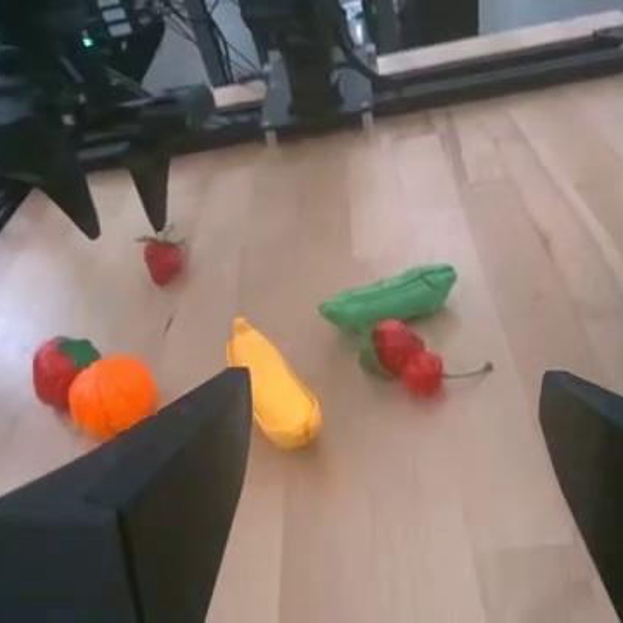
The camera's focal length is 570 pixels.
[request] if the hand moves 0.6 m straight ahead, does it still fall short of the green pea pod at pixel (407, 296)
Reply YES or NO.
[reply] NO
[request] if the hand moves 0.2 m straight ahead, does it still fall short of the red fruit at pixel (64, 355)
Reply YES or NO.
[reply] YES
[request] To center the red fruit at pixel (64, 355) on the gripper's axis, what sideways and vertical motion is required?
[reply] Left 200 mm / down 103 mm
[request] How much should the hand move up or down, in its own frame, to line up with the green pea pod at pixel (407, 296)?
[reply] Down 68 mm
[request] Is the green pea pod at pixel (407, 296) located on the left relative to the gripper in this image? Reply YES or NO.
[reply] NO
